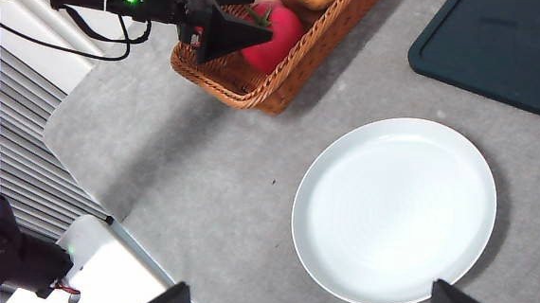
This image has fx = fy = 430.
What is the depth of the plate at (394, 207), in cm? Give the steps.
Physical span ≈ 18.4 cm
Edge pixels: (303, 263), (484, 160)
Apparent span = √((484 - 303)² + (263 - 160)²) = 208 px
Depth = focal length × physical span / apparent span = 430 × 18.4 / 208 = 38.0 cm
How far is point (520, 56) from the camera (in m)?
0.412
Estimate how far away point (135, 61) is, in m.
0.717
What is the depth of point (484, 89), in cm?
40.8
